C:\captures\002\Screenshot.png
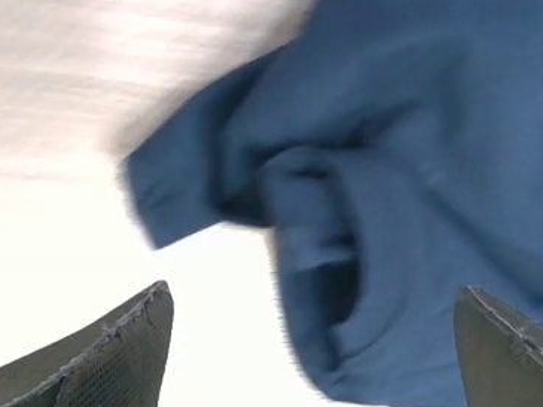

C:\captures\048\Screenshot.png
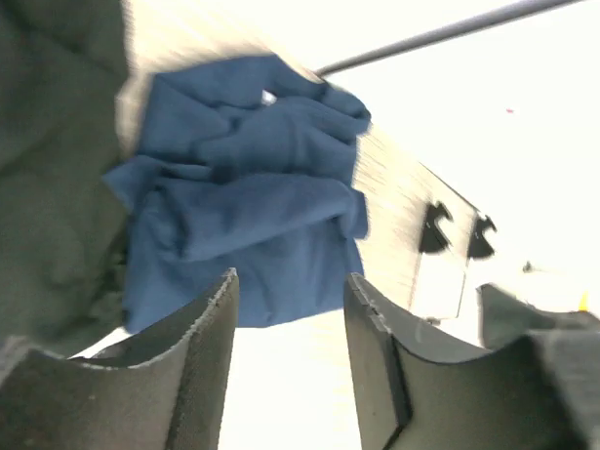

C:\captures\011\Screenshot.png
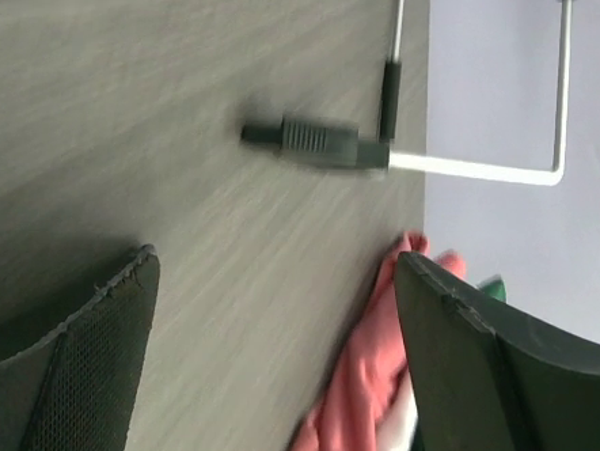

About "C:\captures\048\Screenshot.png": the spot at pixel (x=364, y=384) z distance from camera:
10.0 centimeters
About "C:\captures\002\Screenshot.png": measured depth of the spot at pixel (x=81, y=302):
31.2 centimeters
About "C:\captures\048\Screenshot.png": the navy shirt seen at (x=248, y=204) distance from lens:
26.2 centimeters
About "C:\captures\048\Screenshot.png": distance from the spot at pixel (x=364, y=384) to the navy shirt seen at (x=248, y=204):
17.9 centimeters
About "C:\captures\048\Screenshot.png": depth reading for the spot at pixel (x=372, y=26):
28.5 centimeters
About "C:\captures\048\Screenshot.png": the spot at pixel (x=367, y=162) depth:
43.7 centimeters
